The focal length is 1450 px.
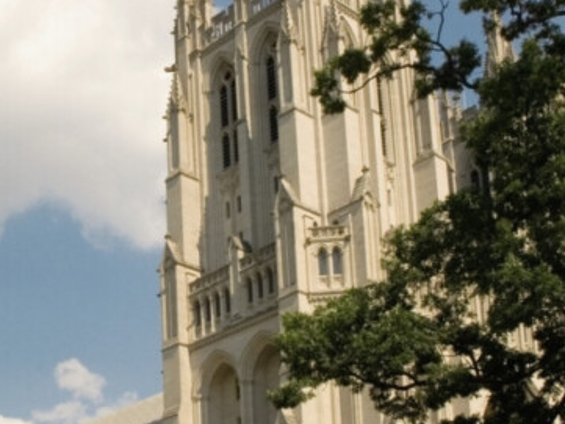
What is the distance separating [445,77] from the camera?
66.3ft

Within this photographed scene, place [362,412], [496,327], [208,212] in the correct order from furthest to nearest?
[208,212] > [362,412] > [496,327]

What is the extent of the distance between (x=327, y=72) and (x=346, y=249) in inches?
951

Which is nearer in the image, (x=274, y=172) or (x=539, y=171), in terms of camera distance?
(x=539, y=171)

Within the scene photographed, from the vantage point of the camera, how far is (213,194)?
50.0 meters

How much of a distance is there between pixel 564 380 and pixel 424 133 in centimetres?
3162

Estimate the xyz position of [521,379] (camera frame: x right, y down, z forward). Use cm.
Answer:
(306, 216, 1918)

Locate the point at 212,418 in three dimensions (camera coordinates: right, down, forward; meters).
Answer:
(-2.25, 6.60, 46.27)

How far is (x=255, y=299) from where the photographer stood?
45.4 metres

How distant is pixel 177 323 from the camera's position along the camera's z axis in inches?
1865

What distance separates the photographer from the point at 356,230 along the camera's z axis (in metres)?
44.1

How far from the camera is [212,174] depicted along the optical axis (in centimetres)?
5053

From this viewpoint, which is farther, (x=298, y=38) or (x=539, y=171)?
(x=298, y=38)

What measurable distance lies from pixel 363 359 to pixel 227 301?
2753 centimetres

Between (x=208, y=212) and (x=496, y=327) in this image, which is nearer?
(x=496, y=327)

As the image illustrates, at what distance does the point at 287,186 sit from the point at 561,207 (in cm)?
2616

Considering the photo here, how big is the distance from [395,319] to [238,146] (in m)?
30.7

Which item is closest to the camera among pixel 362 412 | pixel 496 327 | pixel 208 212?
pixel 496 327

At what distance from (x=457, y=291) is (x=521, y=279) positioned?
214cm

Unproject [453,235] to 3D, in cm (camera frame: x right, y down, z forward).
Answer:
(226, 32, 1977)

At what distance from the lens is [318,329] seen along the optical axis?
19885 mm

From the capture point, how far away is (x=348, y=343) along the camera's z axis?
19680mm

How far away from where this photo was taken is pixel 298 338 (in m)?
19.8
